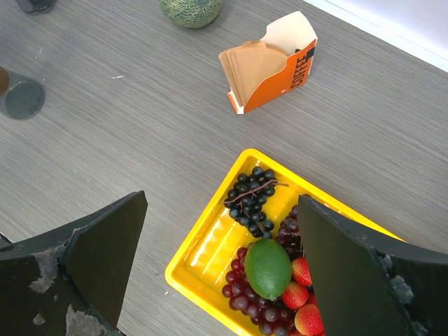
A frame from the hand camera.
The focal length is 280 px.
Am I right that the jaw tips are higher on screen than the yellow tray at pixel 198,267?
yes
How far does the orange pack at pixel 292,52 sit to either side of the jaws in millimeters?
right by 108 millimeters
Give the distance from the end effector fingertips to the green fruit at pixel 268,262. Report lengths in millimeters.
251 millimeters
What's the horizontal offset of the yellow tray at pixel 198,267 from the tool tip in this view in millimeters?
left by 43 millimeters
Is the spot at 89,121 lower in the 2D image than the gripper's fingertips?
no
